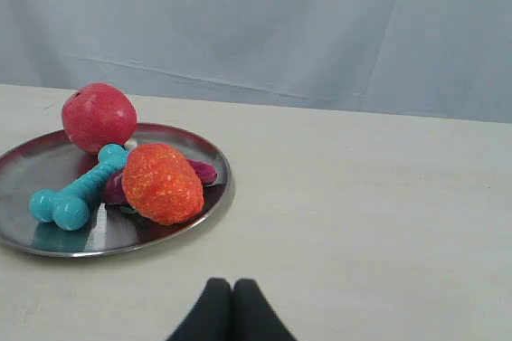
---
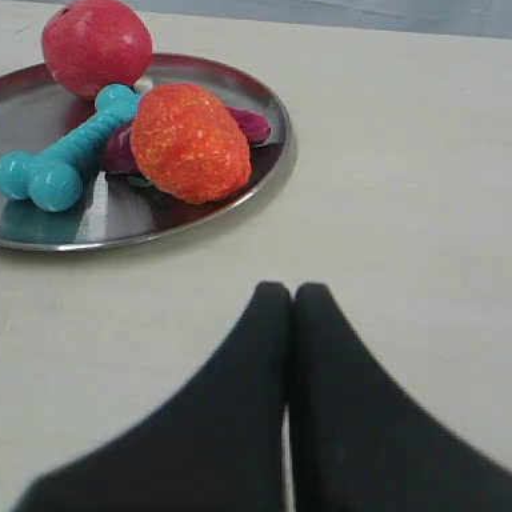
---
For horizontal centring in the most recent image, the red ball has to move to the right.
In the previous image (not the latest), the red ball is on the left.
